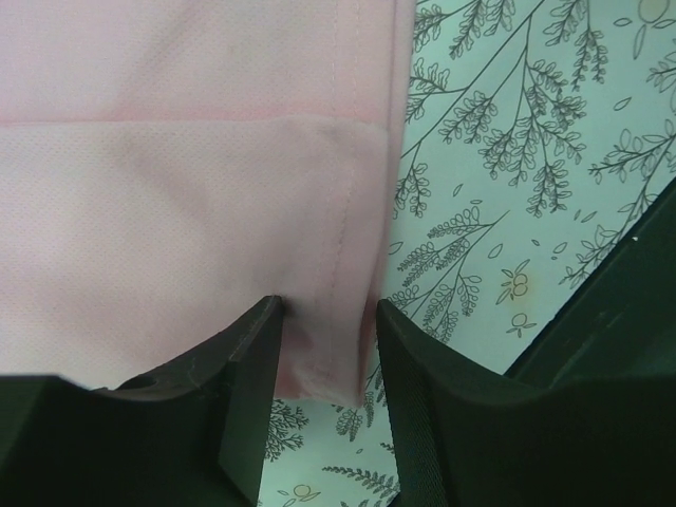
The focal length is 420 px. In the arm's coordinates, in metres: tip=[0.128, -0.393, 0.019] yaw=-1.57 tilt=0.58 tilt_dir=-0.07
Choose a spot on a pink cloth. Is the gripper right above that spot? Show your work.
Pink cloth: pixel (201, 148)
Going straight down, the gripper lands at: (325, 307)
Error right in the picture ≈ -0.040 m
Error up in the picture ≈ 0.056 m
Picture right, in the arm's axes = (cos(yaw), sin(yaw)) = (cos(-1.57), sin(-1.57)) = (0.001, -1.000)
Picture up, in the arm's axes = (-sin(yaw), cos(yaw)) = (1.000, 0.001)
Move = error right · picture right + error up · picture up = -0.040 · (0.001, -1.000) + 0.056 · (1.000, 0.001) = (0.056, 0.040) m
Goal = tip + move = (0.128, -0.393) + (0.056, 0.040) = (0.184, -0.353) m
Length of the move = √(0.056² + 0.040²) = 0.069 m
Lined up (within 0.02 m)? 0.069 ≥ 0.02, so no
